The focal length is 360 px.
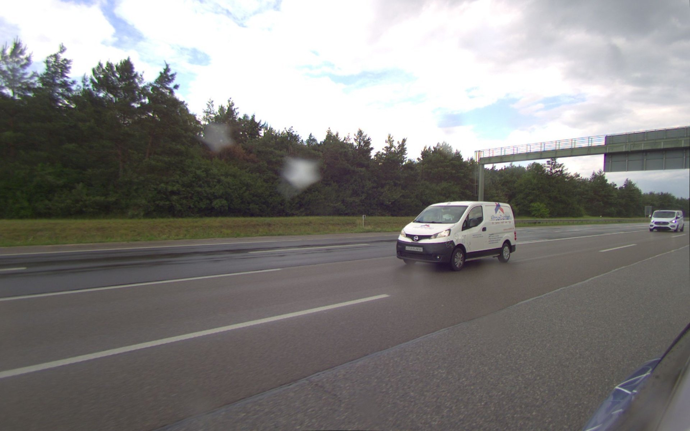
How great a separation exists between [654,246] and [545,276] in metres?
12.2

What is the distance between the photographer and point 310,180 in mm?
39756

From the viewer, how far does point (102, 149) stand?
2879 cm

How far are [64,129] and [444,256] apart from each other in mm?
29363

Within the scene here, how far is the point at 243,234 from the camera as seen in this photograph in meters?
21.1

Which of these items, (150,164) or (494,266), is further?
(150,164)

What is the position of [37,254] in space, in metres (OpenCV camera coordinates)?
(-9.87, 1.34, 11.62)

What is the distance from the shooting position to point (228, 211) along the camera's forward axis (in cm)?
2853

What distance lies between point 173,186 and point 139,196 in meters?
2.18

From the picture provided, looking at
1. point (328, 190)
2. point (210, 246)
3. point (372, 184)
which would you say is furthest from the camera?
point (372, 184)

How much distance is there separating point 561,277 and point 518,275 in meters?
0.87

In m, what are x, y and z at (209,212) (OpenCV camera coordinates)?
(-10.04, 0.11, 27.31)

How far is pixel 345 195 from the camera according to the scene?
3762 cm

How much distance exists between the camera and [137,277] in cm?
794

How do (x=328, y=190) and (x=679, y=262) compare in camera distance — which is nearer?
(x=679, y=262)

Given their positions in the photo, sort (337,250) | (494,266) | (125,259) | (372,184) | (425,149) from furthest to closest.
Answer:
(425,149) > (372,184) > (337,250) > (125,259) > (494,266)

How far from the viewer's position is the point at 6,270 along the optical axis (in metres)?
8.33

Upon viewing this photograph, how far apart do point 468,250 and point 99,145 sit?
26980 mm

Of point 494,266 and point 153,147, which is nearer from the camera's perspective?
point 494,266

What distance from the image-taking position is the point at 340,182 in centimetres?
4063

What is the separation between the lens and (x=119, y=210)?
77.9 feet

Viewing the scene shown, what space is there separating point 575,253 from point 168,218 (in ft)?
77.0

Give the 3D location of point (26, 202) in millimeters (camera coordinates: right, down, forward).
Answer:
(-19622, -539, 22330)
